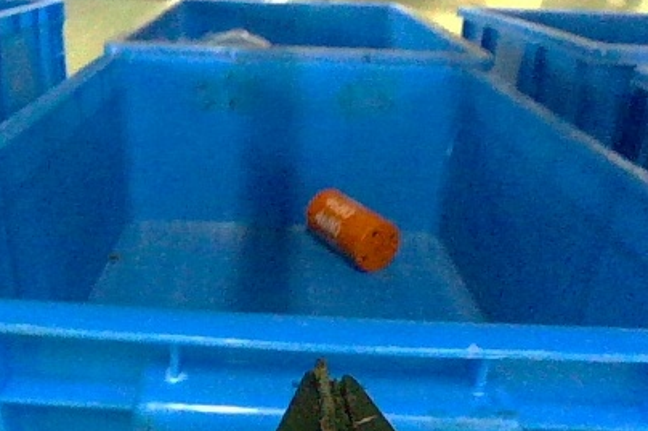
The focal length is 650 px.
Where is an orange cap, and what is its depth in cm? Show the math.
Location: (350, 226)
Endpoints: (308, 205), (394, 256)
Size in the image = sqrt((394 - 308)^2 + (256 - 205)^2) = 100 px
True size: about 8.7 cm
Depth = focal length * true size / size in the image = 650 * 8.7 / 100 = 56.5 cm
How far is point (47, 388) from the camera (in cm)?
18.3
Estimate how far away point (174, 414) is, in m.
0.173
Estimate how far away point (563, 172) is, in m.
0.355
